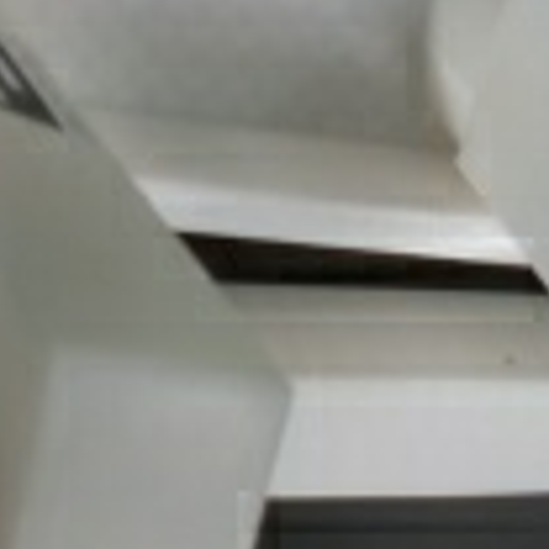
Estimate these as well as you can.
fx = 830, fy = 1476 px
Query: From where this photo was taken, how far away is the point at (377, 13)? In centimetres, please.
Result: 22.2 cm
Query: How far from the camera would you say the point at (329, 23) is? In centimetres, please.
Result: 21.8 cm
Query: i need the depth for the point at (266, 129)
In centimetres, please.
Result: 22.0 cm
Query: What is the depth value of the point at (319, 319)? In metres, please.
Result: 0.225 m
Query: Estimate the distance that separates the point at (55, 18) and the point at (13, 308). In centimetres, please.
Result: 12.6 cm
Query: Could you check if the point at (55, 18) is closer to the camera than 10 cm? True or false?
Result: false
